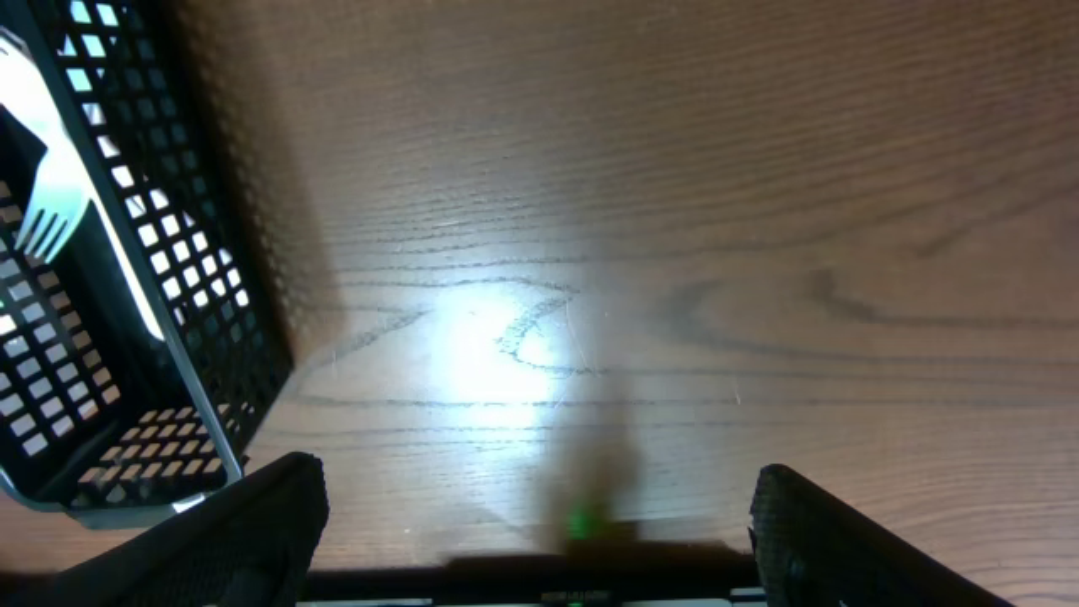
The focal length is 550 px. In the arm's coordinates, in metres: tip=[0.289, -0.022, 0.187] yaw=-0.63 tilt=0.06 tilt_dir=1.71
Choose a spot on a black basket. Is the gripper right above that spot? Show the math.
Black basket: at (132, 407)
Going straight down, the gripper lands at: (554, 222)
Error right in the picture ≈ -0.253 m
Error up in the picture ≈ -0.114 m
Picture right, in the arm's axes = (cos(yaw), sin(yaw)) = (cos(-0.63), sin(-0.63)) = (0.808, -0.589)
Picture up, in the arm's axes = (-sin(yaw), cos(yaw)) = (0.589, 0.808)
Move = error right * picture right + error up * picture up = -0.253 * (0.808, -0.589) + (-0.114) * (0.589, 0.808) = (-0.272, 0.057) m
Goal = tip + move = (0.289, -0.022) + (-0.272, 0.057) = (0.017, 0.035) m
Distance to move = sqrt((-0.272)^2 + 0.057^2) = 0.278 m
Lined up (within 0.02 m)? 0.278 >= 0.02, so no
